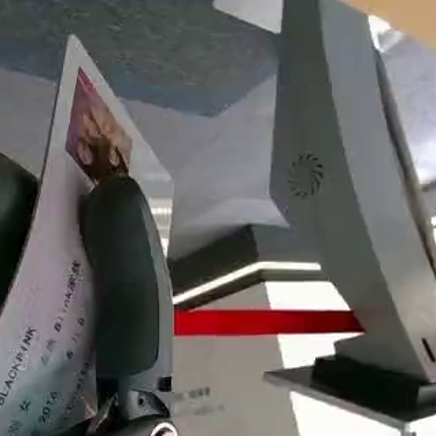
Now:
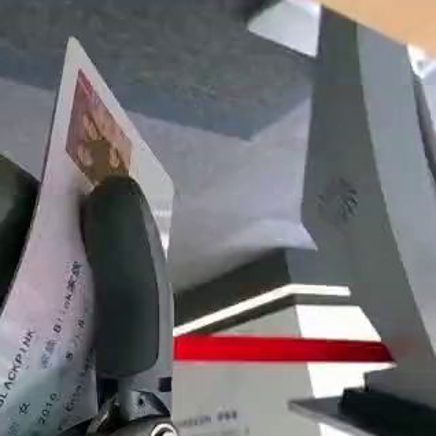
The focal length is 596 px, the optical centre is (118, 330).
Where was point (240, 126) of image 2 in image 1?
[206, 104]
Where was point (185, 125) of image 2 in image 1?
[153, 104]
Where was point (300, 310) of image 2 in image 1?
[270, 286]
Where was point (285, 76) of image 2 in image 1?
[250, 53]
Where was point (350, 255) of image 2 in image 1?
[319, 231]
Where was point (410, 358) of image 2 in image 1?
[378, 327]
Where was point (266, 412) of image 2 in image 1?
[241, 384]
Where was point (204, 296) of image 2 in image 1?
[178, 274]
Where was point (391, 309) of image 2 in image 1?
[358, 281]
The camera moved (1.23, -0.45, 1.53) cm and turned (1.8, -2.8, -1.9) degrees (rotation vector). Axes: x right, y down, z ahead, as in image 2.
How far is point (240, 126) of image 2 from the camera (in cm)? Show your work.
Match in image 1: (206, 104)
Lens distortion: small
Corrected for the turn = (206, 104) rotated by (-1.8, 2.8, 1.9) degrees = (242, 127)
Disparity in x = 242 − 240 = 2 px, too small to triangulate
Depth by eye ≈ 186.8 cm
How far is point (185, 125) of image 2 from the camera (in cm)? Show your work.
Match in image 1: (153, 104)
Lens distortion: small
Corrected for the turn = (153, 104) rotated by (-1.8, 2.8, 1.9) degrees = (189, 126)
Disparity in x = 189 − 185 = 4 px, too small to triangulate
Depth by eye ≈ 181.8 cm
